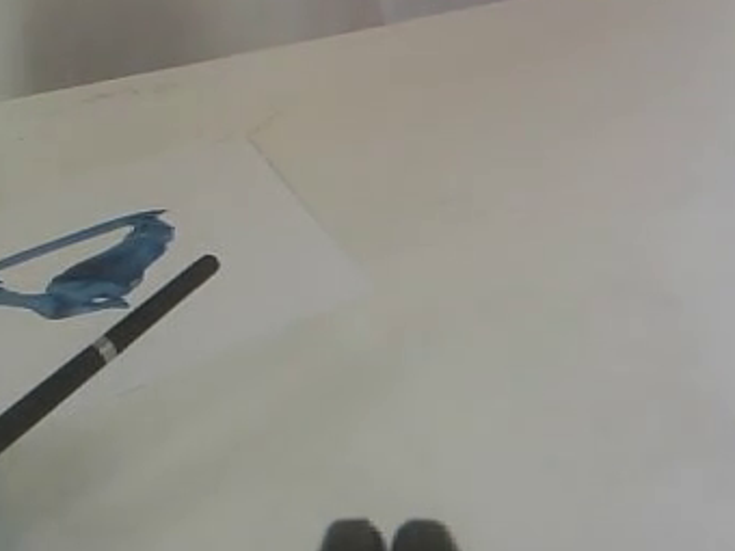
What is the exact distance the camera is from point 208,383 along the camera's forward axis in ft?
1.387

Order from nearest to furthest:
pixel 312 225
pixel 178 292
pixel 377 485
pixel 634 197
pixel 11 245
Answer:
pixel 377 485 < pixel 178 292 < pixel 634 197 < pixel 312 225 < pixel 11 245

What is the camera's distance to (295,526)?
13.73 inches

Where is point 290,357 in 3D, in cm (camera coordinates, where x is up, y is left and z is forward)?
(-3.3, 3.1, 42.6)

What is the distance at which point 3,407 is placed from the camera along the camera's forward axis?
1.444ft

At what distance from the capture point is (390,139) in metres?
0.567

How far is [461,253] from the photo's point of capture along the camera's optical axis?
46.1cm

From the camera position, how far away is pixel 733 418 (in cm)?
34.7

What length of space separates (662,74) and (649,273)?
17.9 centimetres

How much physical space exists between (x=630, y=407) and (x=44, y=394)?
0.666 feet

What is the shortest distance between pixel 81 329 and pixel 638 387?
246 mm

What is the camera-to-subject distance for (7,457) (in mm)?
412

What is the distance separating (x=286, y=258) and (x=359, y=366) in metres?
0.095

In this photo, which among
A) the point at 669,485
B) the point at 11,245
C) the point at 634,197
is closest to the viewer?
the point at 669,485

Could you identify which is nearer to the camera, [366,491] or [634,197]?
[366,491]

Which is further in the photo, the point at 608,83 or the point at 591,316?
the point at 608,83

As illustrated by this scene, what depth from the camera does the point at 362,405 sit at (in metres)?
0.392

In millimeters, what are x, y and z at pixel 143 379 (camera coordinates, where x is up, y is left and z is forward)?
(-43, 92, 435)

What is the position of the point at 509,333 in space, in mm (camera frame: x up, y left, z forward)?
(-22, -54, 408)

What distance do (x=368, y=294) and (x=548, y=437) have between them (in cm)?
12.0

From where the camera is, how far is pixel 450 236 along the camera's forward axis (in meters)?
0.475

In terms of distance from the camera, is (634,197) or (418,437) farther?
(634,197)

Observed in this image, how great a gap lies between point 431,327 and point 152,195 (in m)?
0.213
